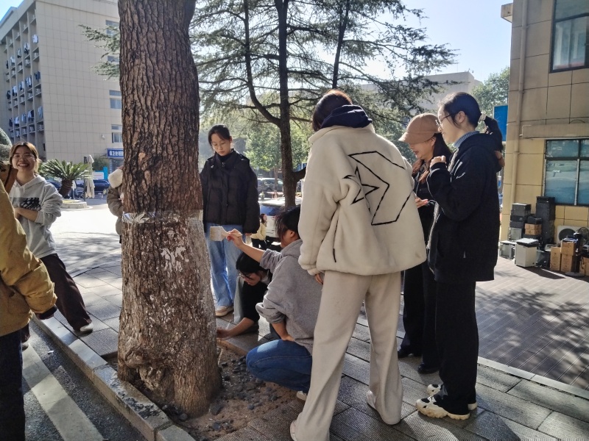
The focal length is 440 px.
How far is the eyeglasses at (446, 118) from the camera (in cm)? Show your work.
Endpoints: (438, 122), (456, 122)
Actual size ~ 9.3 cm
Size in pixels = 456 - 438 = 18 px
Depth = focal length * actual size / size in pixels = 440 * 9.3 / 18 = 227.3 cm
